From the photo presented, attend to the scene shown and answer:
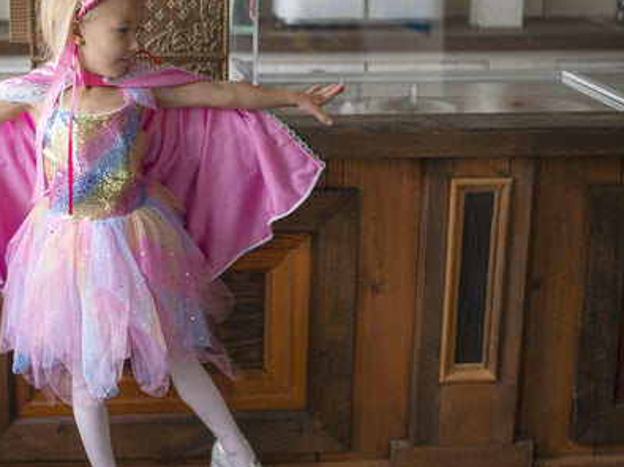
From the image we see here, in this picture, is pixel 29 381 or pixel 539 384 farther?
pixel 539 384

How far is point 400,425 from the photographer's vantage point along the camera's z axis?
7.61 ft

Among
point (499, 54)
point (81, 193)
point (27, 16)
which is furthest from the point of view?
point (499, 54)

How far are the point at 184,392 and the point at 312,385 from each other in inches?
12.5

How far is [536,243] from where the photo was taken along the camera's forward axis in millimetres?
2231

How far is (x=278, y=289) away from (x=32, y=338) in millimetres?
521

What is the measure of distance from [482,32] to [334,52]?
14.4 inches

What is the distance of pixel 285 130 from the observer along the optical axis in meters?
1.98

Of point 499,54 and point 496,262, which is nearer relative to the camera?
point 496,262

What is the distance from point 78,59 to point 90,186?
0.21 metres

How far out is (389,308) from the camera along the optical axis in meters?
2.23

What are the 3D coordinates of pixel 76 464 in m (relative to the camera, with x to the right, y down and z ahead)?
(-0.46, 0.45, 2.22)

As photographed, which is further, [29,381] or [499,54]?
[499,54]

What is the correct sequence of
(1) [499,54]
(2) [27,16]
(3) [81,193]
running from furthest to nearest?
(1) [499,54] > (2) [27,16] > (3) [81,193]

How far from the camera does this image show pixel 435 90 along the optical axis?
249 centimetres

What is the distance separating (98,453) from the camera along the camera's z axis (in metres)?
1.99

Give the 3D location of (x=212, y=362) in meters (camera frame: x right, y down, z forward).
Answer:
(-0.19, 0.24, 2.14)

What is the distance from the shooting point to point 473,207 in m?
2.17

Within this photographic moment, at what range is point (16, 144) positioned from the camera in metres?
1.94

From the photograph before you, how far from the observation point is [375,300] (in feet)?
7.29

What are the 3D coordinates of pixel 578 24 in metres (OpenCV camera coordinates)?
(0.61, -0.48, 2.69)

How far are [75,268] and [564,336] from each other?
100 cm

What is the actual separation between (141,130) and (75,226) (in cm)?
20
